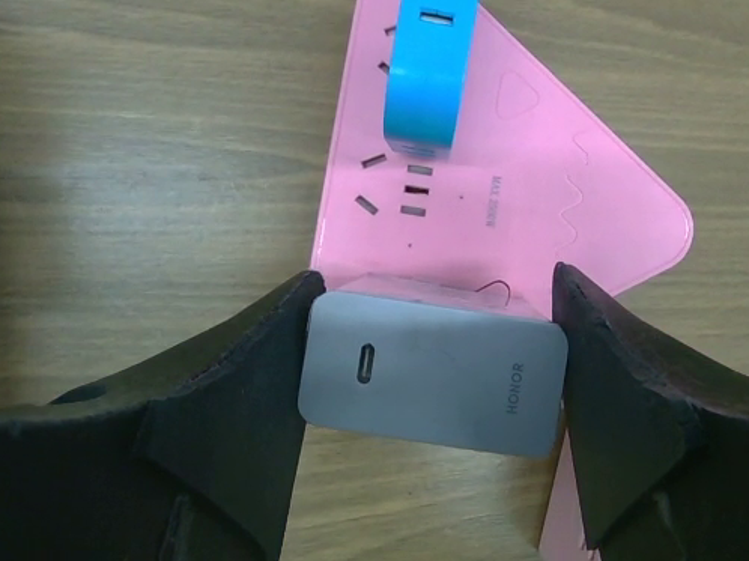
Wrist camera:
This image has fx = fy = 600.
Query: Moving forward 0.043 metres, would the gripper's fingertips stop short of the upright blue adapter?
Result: No
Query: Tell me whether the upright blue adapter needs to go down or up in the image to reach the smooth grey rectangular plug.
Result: Down
